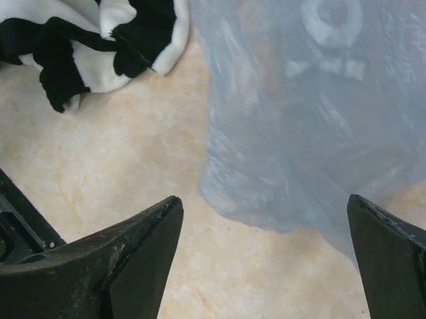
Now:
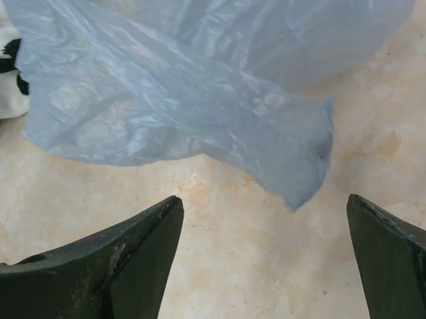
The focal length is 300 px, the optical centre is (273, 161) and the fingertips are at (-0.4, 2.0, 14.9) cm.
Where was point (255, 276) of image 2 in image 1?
[304, 285]
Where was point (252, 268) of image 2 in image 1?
[304, 278]
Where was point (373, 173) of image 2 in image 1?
[425, 223]
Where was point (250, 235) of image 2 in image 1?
[306, 249]
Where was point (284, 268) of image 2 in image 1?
[330, 284]
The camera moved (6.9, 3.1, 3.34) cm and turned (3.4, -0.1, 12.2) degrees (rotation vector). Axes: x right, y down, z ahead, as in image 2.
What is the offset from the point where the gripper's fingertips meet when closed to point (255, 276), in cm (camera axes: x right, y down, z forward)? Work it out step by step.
Same point in image 1: (304, 285)
Lens distortion: small
With the camera's turn undone = (304, 285) rotated by (-3.4, 0.1, -12.2) degrees = (333, 297)
Disparity in x = 333 - 255 = 78 px
Pixels from centre = 333 - 273 = 60 px
Depth = (focal length × move right - pixels from centre × move ahead) / disparity = (300 × 6.9 - 60 × 3.34) / 78 = (2070 - 200.4) / 78 = 1869.6 / 78 = 24.0 cm
Right of the camera = (x - centre x) × depth / focal length = (255 - 273) × 24.0 / 300 = -1.4 cm
Down from the camera = (y - centre y) × depth / focal length = (276 - 161) × 24.0 / 300 = 9.2 cm
From the fingertips = (right, down, depth) - fingertips = (-1.4, 9.2, 24.0) - (-0.4, 2.0, 14.9) = (-1.0, 7.2, 9.1) cm
Between the fingers? no
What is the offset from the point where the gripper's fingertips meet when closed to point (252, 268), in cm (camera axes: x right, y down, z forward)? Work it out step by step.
Same point in image 1: (304, 278)
Lens distortion: small
With the camera's turn undone = (304, 278) rotated by (-3.4, 0.1, -12.2) degrees = (332, 289)
Disparity in x = 332 - 252 = 80 px
Pixels from centre = 332 - 273 = 59 px
Depth = (focal length × move right - pixels from centre × move ahead) / disparity = (300 × 6.9 - 59 × 3.34) / 80 = (2070 - 197.06) / 80 = 1872.94 / 80 = 23.4 cm
Right of the camera = (x - centre x) × depth / focal length = (252 - 273) × 23.4 / 300 = -1.6 cm
Down from the camera = (y - centre y) × depth / focal length = (268 - 161) × 23.4 / 300 = 8.3 cm
From the fingertips = (right, down, depth) - fingertips = (-1.6, 8.3, 23.4) - (-0.4, 2.0, 14.9) = (-1.2, 6.3, 8.5) cm
Between the fingers? no
